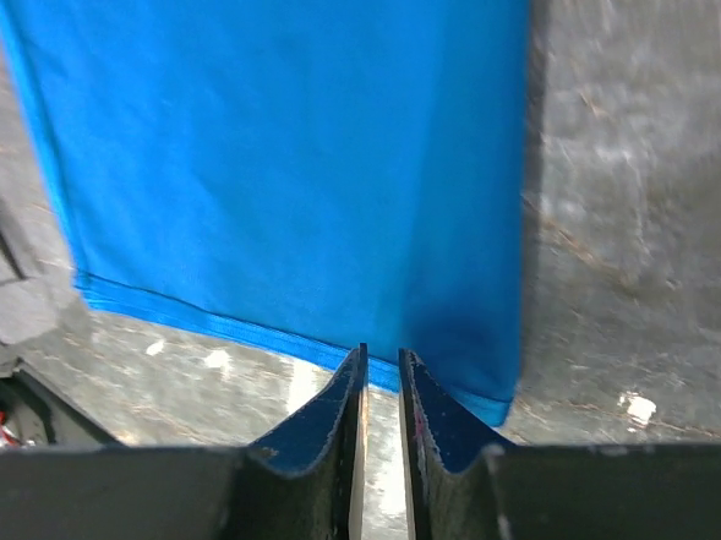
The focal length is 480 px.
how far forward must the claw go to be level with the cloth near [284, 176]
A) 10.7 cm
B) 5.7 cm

B)

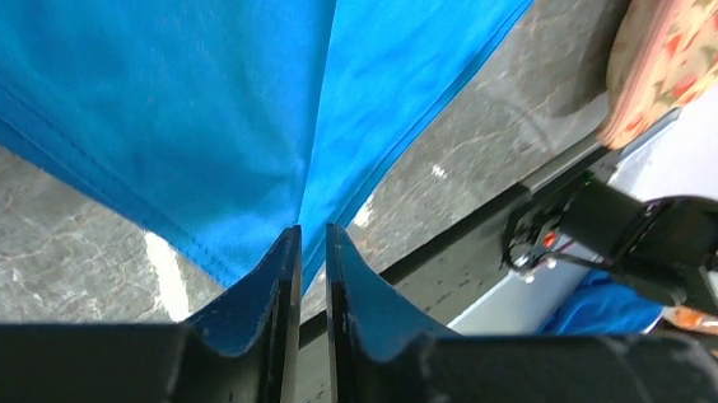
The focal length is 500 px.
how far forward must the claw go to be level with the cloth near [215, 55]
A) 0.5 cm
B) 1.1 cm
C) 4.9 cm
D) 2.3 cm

C)

